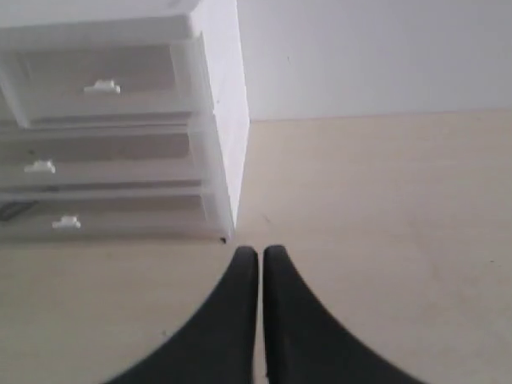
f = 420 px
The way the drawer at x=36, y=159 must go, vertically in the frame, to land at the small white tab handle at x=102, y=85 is up.
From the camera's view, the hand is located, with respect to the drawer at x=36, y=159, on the right.
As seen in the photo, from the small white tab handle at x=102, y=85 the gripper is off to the right.
